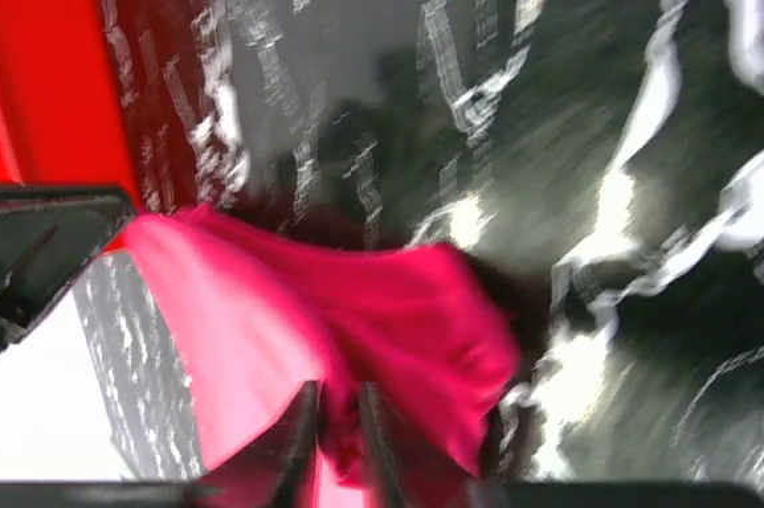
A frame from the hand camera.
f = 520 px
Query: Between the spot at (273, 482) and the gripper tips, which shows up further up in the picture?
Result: The gripper tips
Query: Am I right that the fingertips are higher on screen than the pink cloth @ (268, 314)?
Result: No
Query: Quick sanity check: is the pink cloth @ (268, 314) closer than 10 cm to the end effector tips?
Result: Yes
